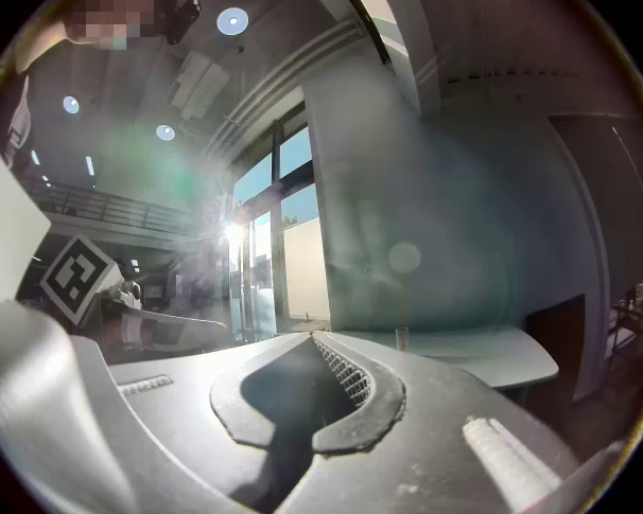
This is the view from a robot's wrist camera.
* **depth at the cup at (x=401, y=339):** 0.64 m
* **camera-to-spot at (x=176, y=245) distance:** 3.29 m
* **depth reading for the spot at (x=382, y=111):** 1.21 m
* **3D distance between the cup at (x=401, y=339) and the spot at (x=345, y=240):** 0.88 m
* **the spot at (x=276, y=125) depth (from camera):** 2.70 m
